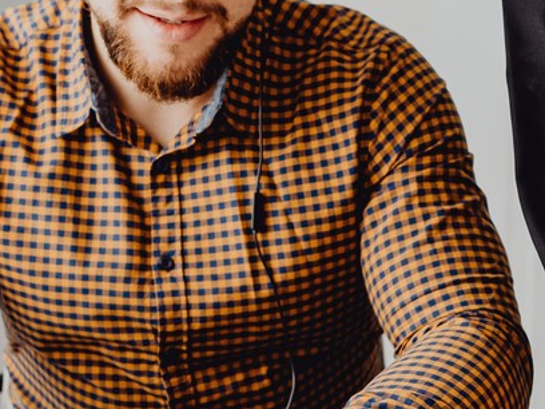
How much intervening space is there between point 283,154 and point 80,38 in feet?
0.84

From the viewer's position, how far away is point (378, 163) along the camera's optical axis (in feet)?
4.39

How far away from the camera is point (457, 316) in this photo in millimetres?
1236

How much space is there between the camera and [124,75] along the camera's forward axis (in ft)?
4.46

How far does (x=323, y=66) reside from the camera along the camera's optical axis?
4.55ft

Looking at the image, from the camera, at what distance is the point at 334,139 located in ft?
4.40

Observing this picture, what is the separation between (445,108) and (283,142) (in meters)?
0.18

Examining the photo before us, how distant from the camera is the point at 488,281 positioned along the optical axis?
1267 mm

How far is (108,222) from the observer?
4.36 ft

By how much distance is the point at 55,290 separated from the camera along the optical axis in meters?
1.34

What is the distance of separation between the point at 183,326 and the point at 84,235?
0.47 feet

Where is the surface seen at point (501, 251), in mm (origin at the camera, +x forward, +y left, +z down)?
(1318, -246, 51)

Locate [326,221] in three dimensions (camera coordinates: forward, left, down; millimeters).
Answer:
(1336, -59, 18)

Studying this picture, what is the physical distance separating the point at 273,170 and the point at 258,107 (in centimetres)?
7

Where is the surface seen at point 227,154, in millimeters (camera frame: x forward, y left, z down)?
(1346, 47, -53)

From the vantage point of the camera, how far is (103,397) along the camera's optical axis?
4.62 ft

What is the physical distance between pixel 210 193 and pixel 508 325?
0.35 m

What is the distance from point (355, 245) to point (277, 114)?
0.17 m
